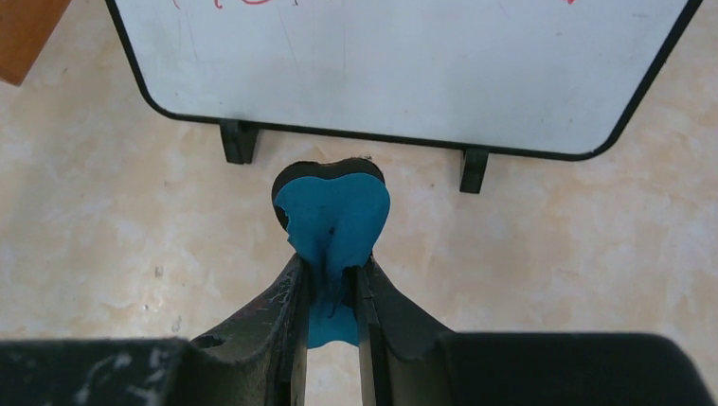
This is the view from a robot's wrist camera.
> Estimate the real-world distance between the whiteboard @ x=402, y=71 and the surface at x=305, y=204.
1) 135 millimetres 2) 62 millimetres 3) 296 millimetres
1
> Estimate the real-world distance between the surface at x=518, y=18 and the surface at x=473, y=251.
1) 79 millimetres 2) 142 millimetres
2
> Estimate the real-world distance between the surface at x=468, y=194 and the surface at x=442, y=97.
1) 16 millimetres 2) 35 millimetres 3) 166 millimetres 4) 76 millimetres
4
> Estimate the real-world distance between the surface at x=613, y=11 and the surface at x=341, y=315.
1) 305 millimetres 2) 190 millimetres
2
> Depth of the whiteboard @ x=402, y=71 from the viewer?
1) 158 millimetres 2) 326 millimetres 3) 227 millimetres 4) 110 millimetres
3
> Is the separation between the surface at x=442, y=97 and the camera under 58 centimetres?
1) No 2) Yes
2
